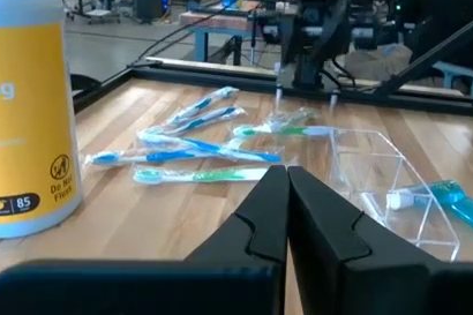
The lateral correction needed for the toothbrush at (149, 177) is to the left.
Along where the gripper points, the separation between its tips and the toothbrush at (149, 177) is 25.9 cm.
